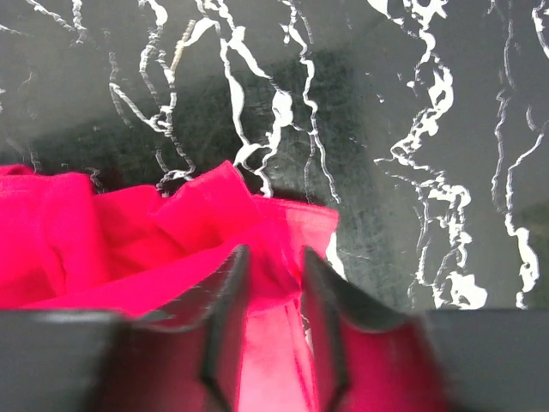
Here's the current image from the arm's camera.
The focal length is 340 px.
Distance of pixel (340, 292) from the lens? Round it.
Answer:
9 cm
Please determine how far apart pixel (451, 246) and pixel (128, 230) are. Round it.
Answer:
22 cm
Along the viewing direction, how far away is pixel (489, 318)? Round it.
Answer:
3 cm
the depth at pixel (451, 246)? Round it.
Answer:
24 cm
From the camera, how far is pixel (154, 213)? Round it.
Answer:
18 cm
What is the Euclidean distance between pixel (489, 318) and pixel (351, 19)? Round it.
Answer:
21 cm
